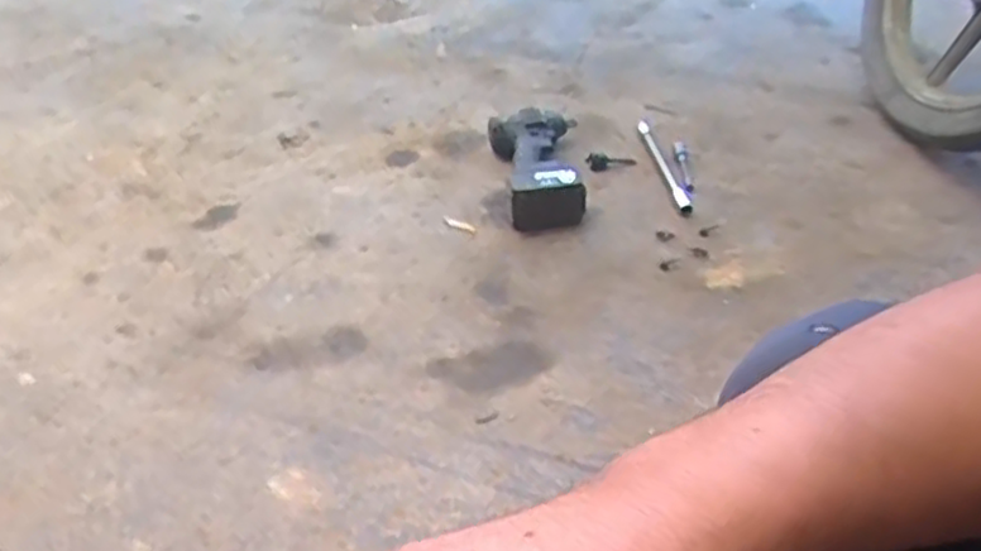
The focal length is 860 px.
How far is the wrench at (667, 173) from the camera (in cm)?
140.2
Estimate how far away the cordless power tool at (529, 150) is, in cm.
135.4
